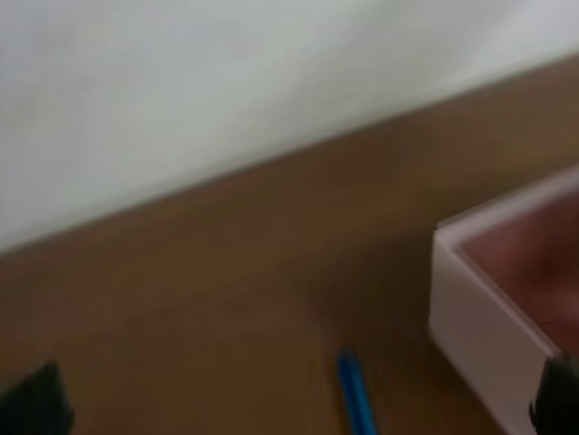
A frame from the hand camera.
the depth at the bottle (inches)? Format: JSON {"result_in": null}
In terms of distance from the camera, does pixel (176, 208) exceed pixel (457, 381)? Format: JSON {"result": true}
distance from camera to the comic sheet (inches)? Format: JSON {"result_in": null}
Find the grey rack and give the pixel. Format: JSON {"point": null}
Point to the pen, then give the depth in inches. Format: JSON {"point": [358, 414], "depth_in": 11.4}
